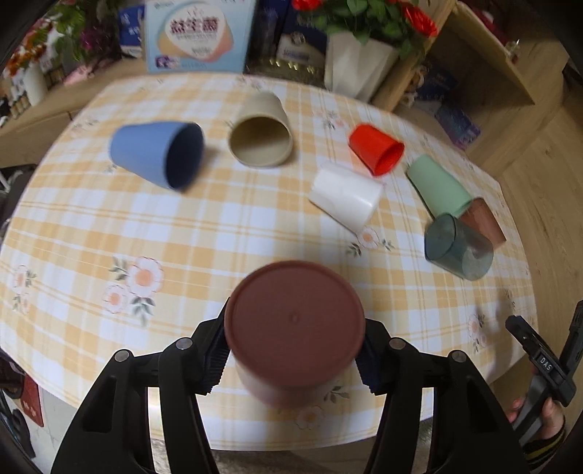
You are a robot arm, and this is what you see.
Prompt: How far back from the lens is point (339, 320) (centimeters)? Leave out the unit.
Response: 8.1

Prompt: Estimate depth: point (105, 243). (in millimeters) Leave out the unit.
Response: 174

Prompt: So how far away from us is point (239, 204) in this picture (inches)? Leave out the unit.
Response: 9.1

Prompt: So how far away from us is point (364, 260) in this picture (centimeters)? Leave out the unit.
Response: 23.6

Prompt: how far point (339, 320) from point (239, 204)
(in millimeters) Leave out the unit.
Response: 180

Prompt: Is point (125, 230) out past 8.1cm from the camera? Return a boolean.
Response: True

